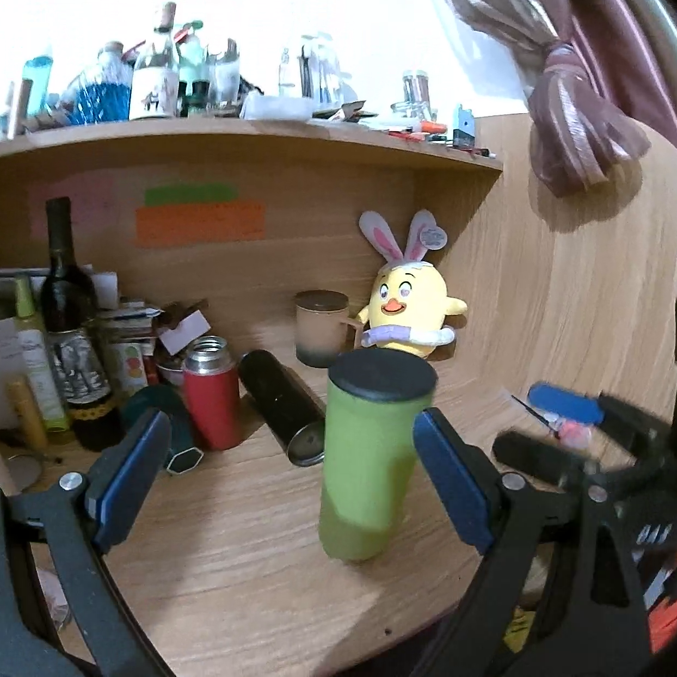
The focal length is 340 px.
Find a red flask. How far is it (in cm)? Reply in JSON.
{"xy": [211, 399], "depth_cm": 33.7}
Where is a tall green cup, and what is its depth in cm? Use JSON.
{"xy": [365, 465], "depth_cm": 17.8}
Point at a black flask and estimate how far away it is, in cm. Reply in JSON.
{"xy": [282, 405], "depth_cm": 36.8}
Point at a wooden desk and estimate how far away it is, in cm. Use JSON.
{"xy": [237, 562], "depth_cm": 22.6}
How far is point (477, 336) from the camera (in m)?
0.528
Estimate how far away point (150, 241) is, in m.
0.471
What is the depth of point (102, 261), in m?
0.450
